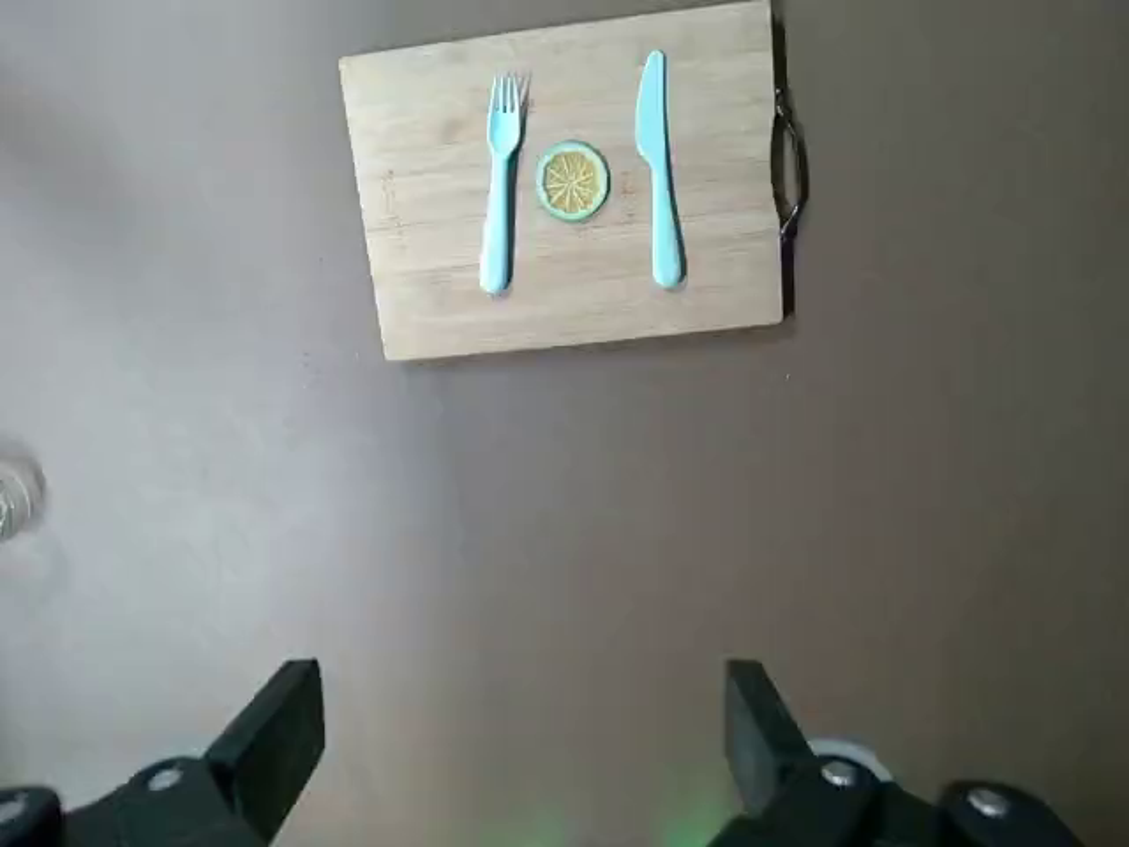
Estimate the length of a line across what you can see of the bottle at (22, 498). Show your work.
True size ≈ 7.3 cm
Edge pixels: (22, 457), (22, 530)
Size in the image = 530 - 457 = 73 px
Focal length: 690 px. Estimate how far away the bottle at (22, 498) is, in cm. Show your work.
Distance from the camera = focal length · true size / size in the image = 690 · 7.3 / 73 = 69.0 cm
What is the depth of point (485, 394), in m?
0.595
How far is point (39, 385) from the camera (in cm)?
62.7
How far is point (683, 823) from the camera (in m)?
0.675
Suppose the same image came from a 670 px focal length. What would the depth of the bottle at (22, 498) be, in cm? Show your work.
Distance from the camera = focal length · true size / size in the image = 670 · 7.3 / 73 = 67.0 cm
